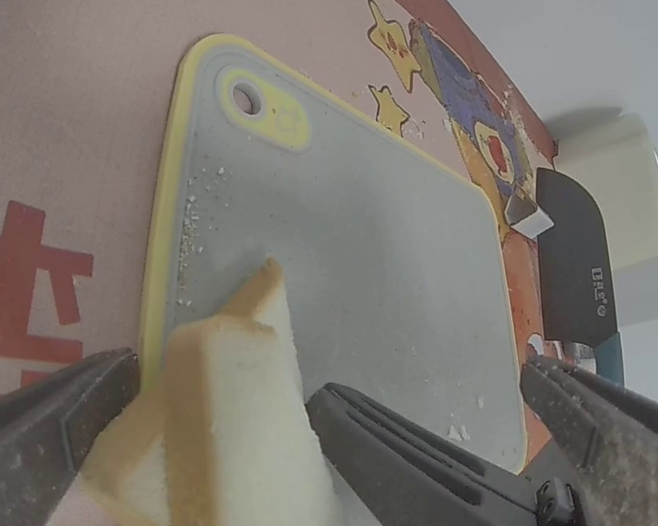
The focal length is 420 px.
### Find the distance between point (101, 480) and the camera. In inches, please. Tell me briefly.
Point (101, 480) lies at roughly 3.2 inches from the camera.

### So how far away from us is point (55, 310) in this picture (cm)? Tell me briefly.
The estimated depth of point (55, 310) from the camera is 8.7 centimetres.

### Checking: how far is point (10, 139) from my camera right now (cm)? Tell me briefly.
Point (10, 139) appears at a camera distance of 8.2 centimetres.

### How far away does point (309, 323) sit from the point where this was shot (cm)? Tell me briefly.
The camera sees point (309, 323) at a depth of 14.5 centimetres.

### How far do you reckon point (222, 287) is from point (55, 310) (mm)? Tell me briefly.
Measured point to point, point (222, 287) and point (55, 310) are 47 millimetres apart.

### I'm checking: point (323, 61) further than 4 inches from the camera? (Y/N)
Y

